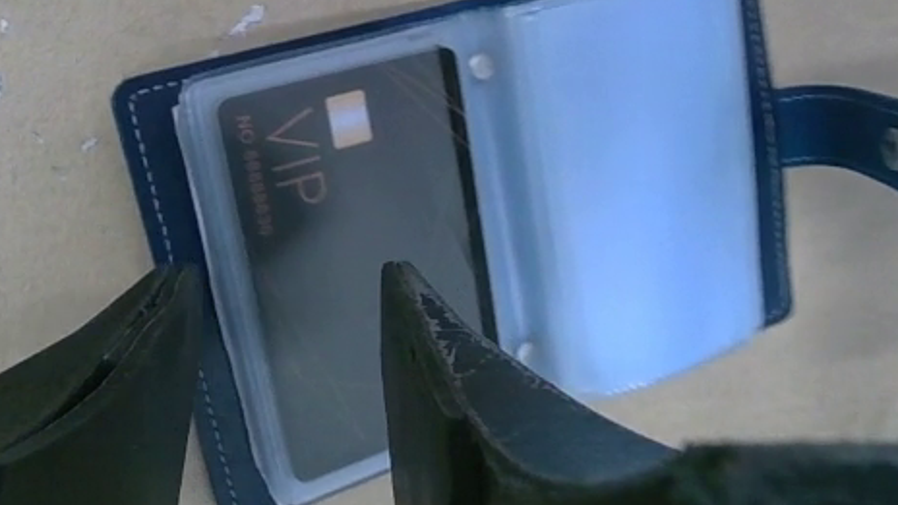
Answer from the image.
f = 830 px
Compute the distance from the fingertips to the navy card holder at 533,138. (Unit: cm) 7.0 centimetres
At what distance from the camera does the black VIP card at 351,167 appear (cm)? 17.3 centimetres
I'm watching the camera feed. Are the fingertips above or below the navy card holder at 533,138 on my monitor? Below
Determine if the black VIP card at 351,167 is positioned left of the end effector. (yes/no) No
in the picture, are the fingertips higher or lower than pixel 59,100 Lower
